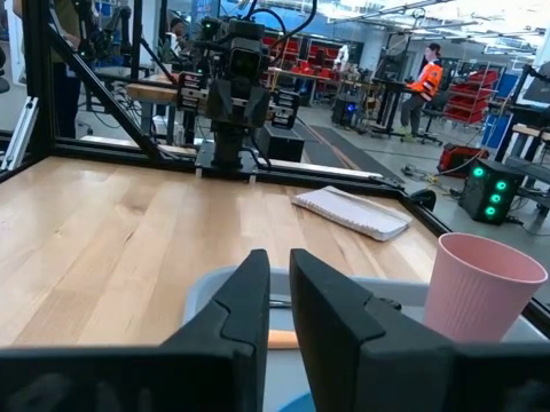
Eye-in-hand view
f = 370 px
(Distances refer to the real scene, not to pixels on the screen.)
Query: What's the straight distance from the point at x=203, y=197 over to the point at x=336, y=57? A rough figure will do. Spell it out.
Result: Four thousand eight hundred eighty-four millimetres.
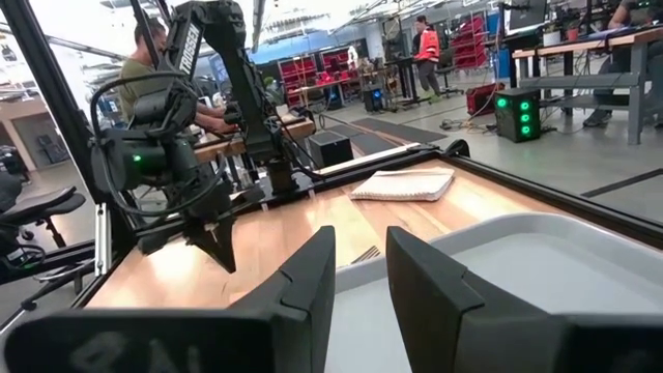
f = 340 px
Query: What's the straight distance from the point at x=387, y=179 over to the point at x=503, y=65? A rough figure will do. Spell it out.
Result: Three thousand seven hundred fifteen millimetres.
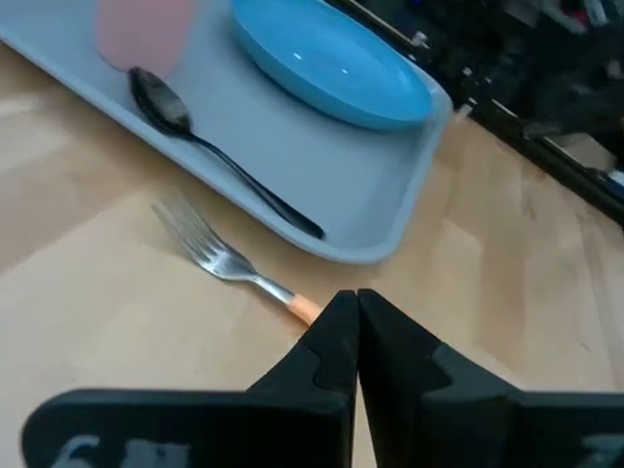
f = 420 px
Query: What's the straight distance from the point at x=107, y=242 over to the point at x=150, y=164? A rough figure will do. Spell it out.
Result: Sixty-eight millimetres.
